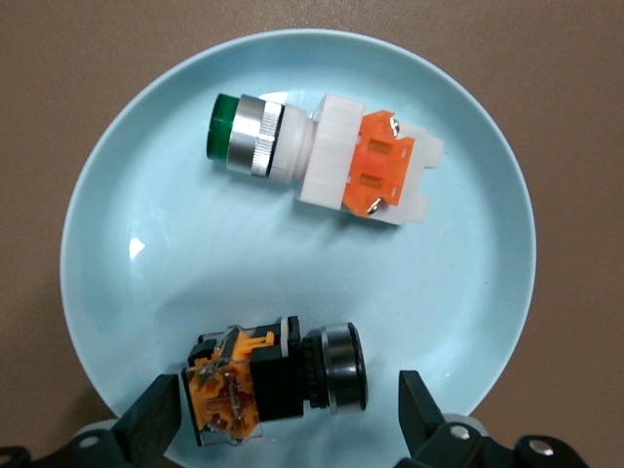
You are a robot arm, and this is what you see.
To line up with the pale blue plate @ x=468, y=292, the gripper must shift right.
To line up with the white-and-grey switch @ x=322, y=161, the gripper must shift right.
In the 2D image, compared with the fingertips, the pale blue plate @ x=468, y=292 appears higher.
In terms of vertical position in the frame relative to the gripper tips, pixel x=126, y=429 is further down.
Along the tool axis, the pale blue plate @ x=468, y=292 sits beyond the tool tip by 0.011 m.
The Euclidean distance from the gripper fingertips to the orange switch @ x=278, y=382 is 0.028 m.
